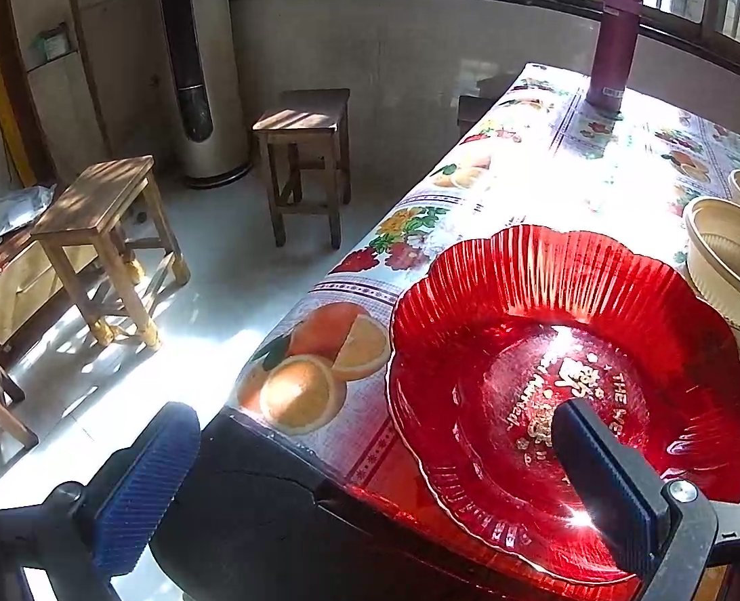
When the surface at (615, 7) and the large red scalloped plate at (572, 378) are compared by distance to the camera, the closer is the large red scalloped plate at (572, 378).
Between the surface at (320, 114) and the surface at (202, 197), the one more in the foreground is the surface at (320, 114).
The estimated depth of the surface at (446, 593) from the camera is 139 millimeters.
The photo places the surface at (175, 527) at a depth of 160 millimeters.
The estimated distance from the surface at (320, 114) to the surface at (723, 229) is 1159 millimeters.
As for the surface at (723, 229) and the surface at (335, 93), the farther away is the surface at (335, 93).
